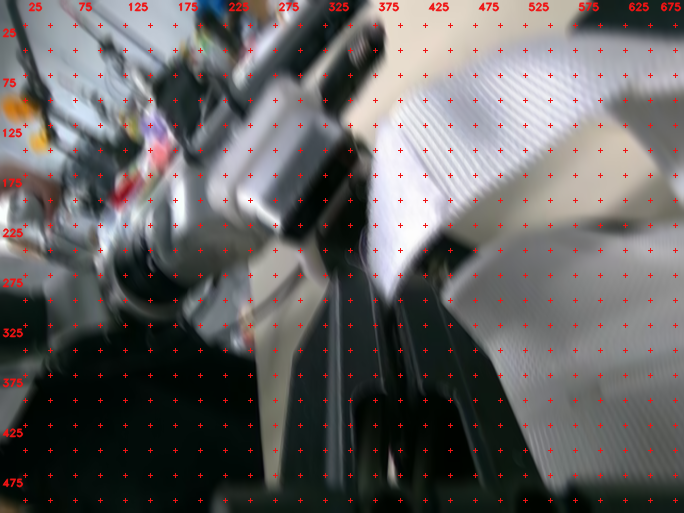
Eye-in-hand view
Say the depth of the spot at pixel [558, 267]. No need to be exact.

About 12 centimetres.

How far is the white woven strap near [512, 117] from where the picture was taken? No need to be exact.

Roughly 8 centimetres.

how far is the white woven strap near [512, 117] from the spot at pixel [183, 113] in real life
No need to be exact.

My estimate is 127 centimetres.

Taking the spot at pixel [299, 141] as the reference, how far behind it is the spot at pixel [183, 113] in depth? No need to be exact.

106 centimetres more distance.

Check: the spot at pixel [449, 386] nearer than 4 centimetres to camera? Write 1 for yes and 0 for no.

0

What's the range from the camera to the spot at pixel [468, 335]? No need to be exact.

Around 7 centimetres.

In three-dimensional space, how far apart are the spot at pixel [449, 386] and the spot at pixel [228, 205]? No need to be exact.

Close to 10 centimetres.

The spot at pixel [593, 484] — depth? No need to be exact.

The depth is 5 centimetres.

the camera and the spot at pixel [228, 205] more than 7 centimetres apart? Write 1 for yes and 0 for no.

1

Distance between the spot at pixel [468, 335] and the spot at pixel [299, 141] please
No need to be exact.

~8 centimetres

